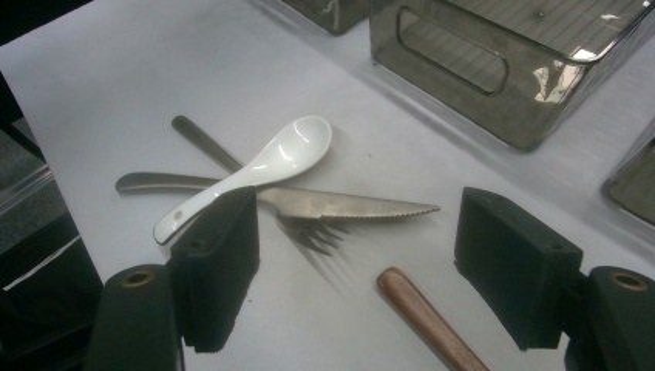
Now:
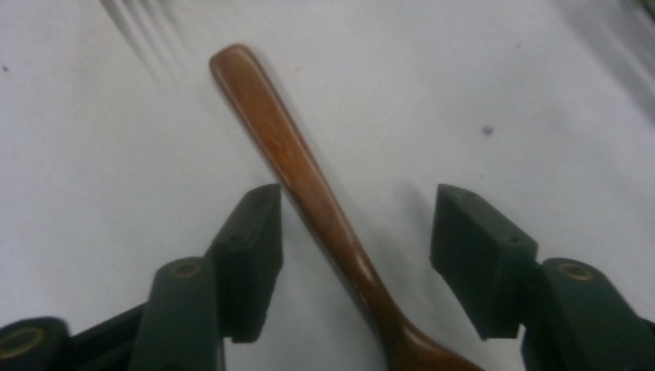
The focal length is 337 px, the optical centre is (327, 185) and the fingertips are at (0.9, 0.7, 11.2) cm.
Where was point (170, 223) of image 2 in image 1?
out of view
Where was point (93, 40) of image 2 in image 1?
[299, 276]
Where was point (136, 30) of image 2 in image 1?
[324, 266]
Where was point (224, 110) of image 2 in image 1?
[387, 309]
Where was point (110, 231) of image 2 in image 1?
out of view
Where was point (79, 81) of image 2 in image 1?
[293, 301]
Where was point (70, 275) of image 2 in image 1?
out of view
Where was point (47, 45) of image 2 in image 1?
[272, 283]
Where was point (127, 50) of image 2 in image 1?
[320, 278]
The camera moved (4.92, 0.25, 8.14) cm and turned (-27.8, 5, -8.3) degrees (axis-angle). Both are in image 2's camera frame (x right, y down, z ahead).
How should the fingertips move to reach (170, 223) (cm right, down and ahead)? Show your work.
Match in image 1: out of view, so can't triangulate
Estimated depth ≈ 11.8 cm
Right of the camera = (x - centre x) × depth / focal length = (170 - 327) × 11.8 / 337 = -5.5 cm
Down from the camera = (y - centre y) × depth / focal length = (223 - 185) × 11.8 / 337 = 1.3 cm
From the fingertips = (right, down, depth) - fingertips = (-5.5, 1.3, 11.8) - (0.9, 0.7, 11.2) = (-6.4, 0.6, 0.6) cm
Would the fingertips close on that exact spot? no
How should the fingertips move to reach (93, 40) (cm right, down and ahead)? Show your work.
Match in image 1: (299, 276)
Lens distortion: small
Corrected for the turn = (299, 276) rotated by (27.8, -5, 8.3) degrees = (268, 102)
Parallax in x = 268 - 93 = 175 px
Pixels from centre = 268 - 327 = -59 px
Depth = (focal length × move right - pixels from centre × move ahead) / parallax = (337 × 4.92 - (-59) × 8.14) / 175 = (1658.04 - (-480.26)) / 175 = 2138.3 / 175 = 12.2 cm
Right of the camera = (x - centre x) × depth / focal length = (93 - 327) × 12.2 / 337 = -8.5 cm
Down from the camera = (y - centre y) × depth / focal length = (40 - 185) × 12.2 / 337 = -5.2 cm
From the fingertips = (right, down, depth) - fingertips = (-8.5, -5.2, 12.2) - (0.9, 0.7, 11.2) = (-9.4, -5.9, 1.0) cm
Would the fingertips close on that exact spot? no
